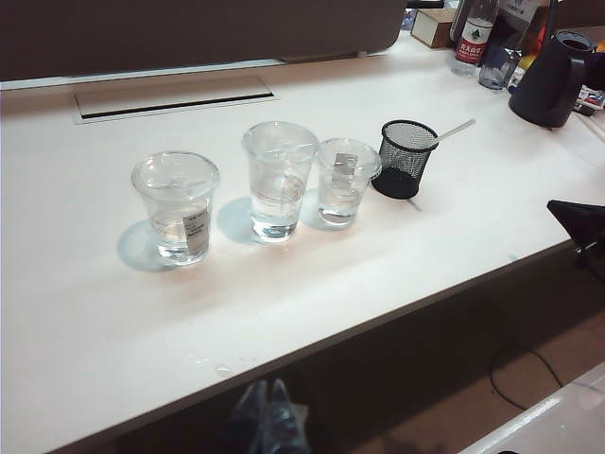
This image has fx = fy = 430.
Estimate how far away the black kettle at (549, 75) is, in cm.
92.4
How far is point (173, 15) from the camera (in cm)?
84.7
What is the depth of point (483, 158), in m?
0.856
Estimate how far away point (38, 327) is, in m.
0.469
